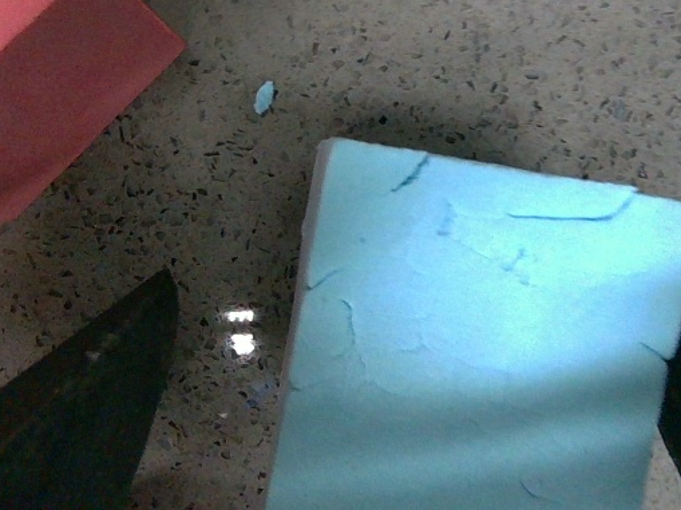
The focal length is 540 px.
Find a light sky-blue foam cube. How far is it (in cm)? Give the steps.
Pixel: (482, 336)
Edge pixels: (291, 322), (665, 381)
Apparent size = √((665 - 291)² + (381 - 322)²) = 379 px
Physical size ≈ 5.8 cm
Distance = focal length · physical size / apparent size = 540 · 5.8 / 379 = 8.3 cm
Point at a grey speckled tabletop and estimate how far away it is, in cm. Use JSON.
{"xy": [522, 28], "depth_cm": 13.5}
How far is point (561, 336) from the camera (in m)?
0.079
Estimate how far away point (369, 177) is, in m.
0.077
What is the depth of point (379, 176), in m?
0.077
